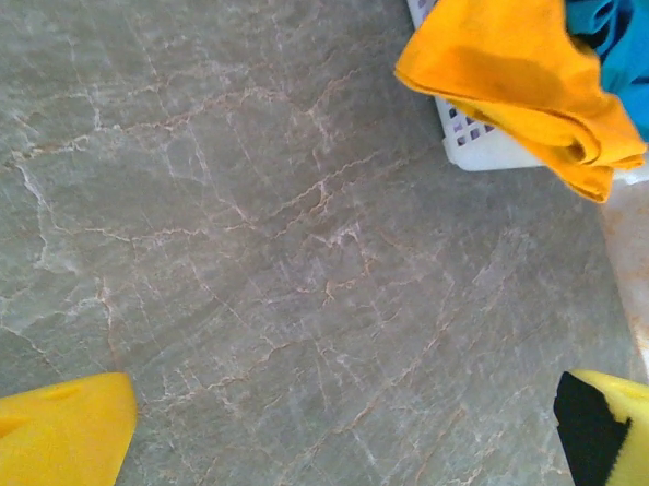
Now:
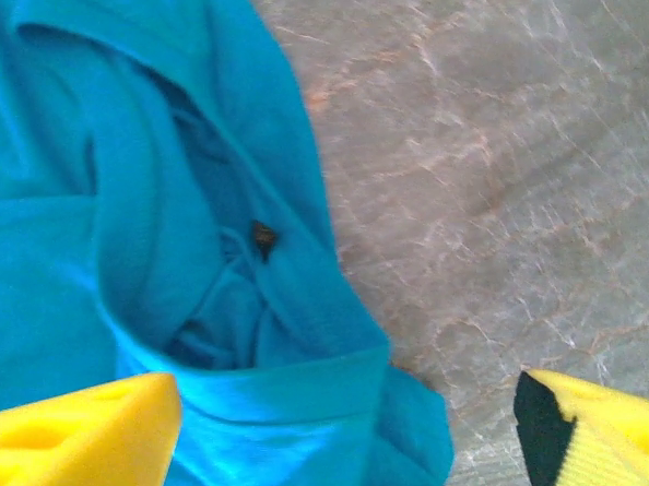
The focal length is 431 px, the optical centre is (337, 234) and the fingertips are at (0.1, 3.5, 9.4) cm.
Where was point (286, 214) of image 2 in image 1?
out of view
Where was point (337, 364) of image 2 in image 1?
out of view
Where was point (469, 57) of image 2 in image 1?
[94, 189]
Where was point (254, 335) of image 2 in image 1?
out of view
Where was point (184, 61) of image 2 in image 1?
out of view
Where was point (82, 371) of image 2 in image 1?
out of view
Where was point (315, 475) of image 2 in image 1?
out of view
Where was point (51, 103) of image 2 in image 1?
out of view
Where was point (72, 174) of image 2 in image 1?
out of view
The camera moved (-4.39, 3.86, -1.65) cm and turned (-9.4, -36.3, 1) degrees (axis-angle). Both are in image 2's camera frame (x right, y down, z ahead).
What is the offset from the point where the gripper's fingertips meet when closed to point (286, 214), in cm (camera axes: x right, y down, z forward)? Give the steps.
Same point in image 1: out of view, so can't triangulate
Estimated depth ~ 17.6 cm
Right of the camera = (x - centre x) * depth / focal length = (286 - 337) * 17.6 / 431 = -2.1 cm
Down from the camera = (y - centre y) * depth / focal length = (214 - 234) * 17.6 / 431 = -0.8 cm
From the fingertips = (right, down, depth) - fingertips = (-2.1, -0.8, 17.6) - (0.1, 3.5, 9.4) = (-2.2, -4.3, 8.2) cm
Between the fingers? no
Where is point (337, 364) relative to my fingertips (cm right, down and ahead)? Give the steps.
Same point in image 1: out of view, so can't triangulate
Estimated depth ~ 13.3 cm
Right of the camera = (x - centre x) * depth / focal length = (337 - 337) * 13.3 / 431 = 0.0 cm
Down from the camera = (y - centre y) * depth / focal length = (364 - 234) * 13.3 / 431 = 4.0 cm
From the fingertips = (right, down, depth) - fingertips = (0.0, 4.0, 13.3) - (0.1, 3.5, 9.4) = (-0.1, 0.5, 3.9) cm
Between the fingers? no
